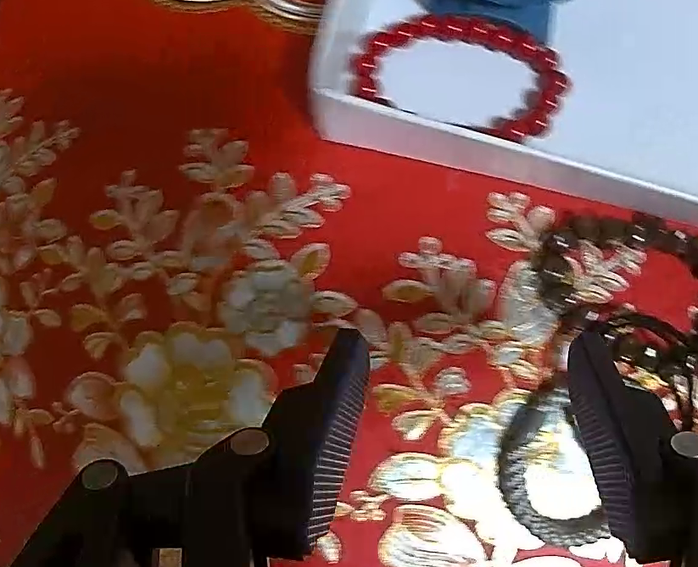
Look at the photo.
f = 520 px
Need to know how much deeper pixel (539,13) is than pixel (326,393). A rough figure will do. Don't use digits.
six centimetres
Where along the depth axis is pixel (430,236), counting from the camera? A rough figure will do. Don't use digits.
sixteen centimetres
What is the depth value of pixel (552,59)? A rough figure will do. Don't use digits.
sixteen centimetres
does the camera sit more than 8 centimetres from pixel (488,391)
yes
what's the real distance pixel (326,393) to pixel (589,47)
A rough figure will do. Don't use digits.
sixteen centimetres
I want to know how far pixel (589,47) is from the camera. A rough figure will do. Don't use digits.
seventeen centimetres
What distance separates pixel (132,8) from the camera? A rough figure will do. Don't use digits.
seventeen centimetres
